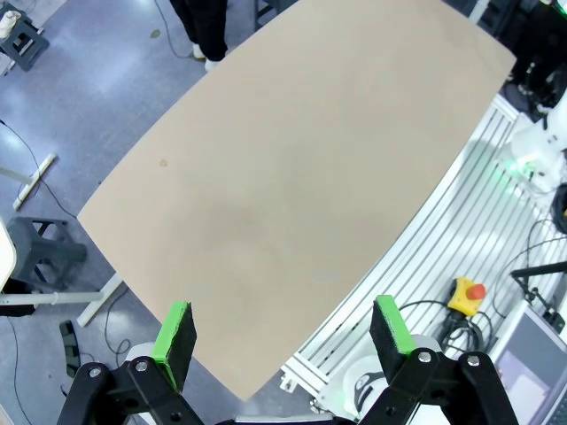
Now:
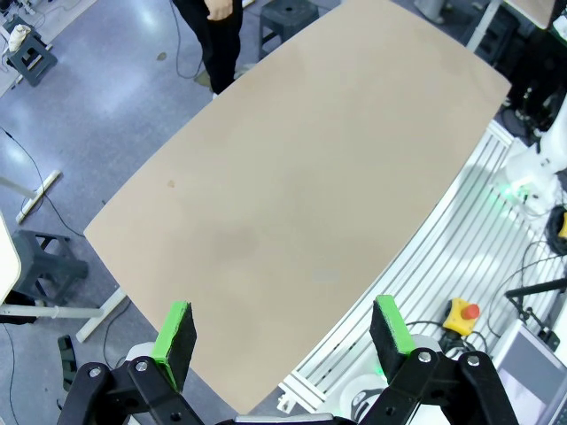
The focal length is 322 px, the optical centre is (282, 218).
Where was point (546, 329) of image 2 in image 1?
[551, 311]
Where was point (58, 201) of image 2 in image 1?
[54, 185]
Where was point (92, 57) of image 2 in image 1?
[84, 38]
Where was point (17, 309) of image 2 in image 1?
[15, 298]
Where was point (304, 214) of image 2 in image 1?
[303, 192]
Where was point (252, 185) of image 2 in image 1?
[248, 162]
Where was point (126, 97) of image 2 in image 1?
[119, 76]
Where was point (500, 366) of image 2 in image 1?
[506, 348]
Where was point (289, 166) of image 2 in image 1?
[286, 142]
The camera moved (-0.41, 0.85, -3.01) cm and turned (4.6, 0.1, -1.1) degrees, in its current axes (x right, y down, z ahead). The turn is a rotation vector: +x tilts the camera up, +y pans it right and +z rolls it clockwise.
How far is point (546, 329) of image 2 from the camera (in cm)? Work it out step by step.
Match in image 1: (551, 311)
Lens distortion: too large to triangulate
Depth ≈ 67.0 cm
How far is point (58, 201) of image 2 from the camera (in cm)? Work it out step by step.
Match in image 1: (54, 185)
Lens distortion: too large to triangulate
Depth ≈ 174.9 cm
